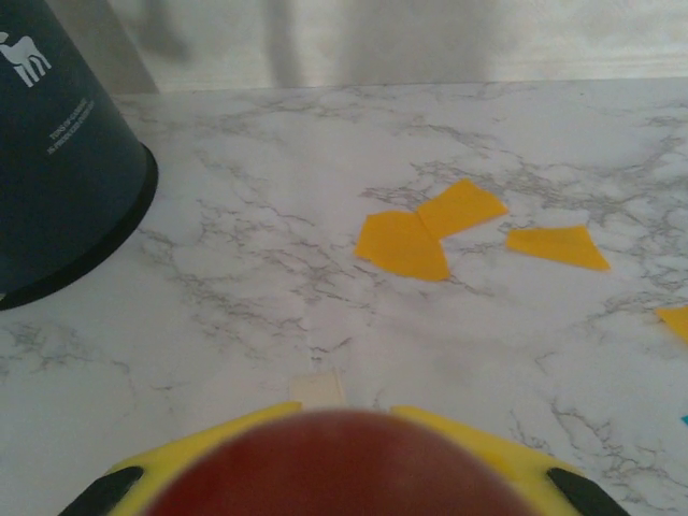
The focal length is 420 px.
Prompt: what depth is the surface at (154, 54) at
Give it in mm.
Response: about 487 mm

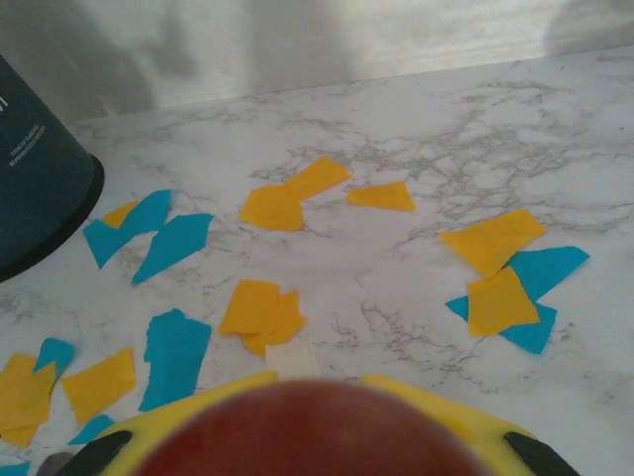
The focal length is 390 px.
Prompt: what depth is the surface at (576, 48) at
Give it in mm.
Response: about 443 mm

